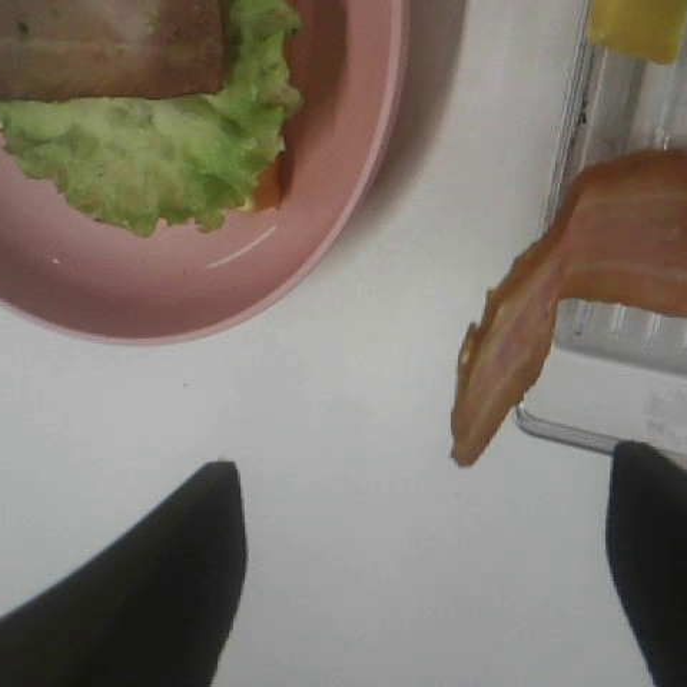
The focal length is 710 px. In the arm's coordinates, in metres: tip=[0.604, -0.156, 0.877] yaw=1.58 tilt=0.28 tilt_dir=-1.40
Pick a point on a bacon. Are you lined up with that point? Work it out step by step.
Bacon: at (636, 236)
Going straight down, the gripper lands at: (457, 394)
Offset right in the picture ≈ 0.036 m
Offset up in the picture ≈ 0.019 m
Picture right, in the arm's axes = (cos(yaw), sin(yaw)) = (cos(1.58), sin(1.58)) = (-0.009, 1.000)
Picture up, in the arm's axes = (-sin(yaw), cos(yaw)) = (-1.000, -0.009)
Move = offset right × picture right + offset up × picture up = 0.036 × (-0.009, 1.000) + 0.019 × (-1.000, -0.009) = (-0.019, 0.036) m
Goal = tip + move = (0.604, -0.156) + (-0.019, 0.036) = (0.585, -0.120) m
Length of the move = √((-0.019)² + 0.036²) = 0.041 m
Lined up (within 0.02 m)? 0.041 ≥ 0.02, so no
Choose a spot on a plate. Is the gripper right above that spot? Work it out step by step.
Plate: at (79, 275)
Going straight down, the gripper lands at: (457, 394)
Offset right in the picture ≈ -0.155 m
Offset up in the picture ≈ -0.017 m (measured in the arm's xy plane; from this camera angle, the point appears above the landing spot)
Picture right, in the arm's axes = (cos(yaw), sin(yaw)) = (cos(1.58), sin(1.58)) = (-0.009, 1.000)
Picture up, in the arm's axes = (-sin(yaw), cos(yaw)) = (-1.000, -0.009)
Move = offset right × picture right + offset up × picture up = -0.155 × (-0.009, 1.000) + (-0.017) × (-1.000, -0.009) = (0.018, -0.155) m
Goal = tip + move = (0.604, -0.156) + (0.018, -0.155) = (0.622, -0.311) m
Length of the move = √(0.018² + (-0.155)²) = 0.156 m
Lined up (within 0.02 m)? 0.156 ≥ 0.02, so no
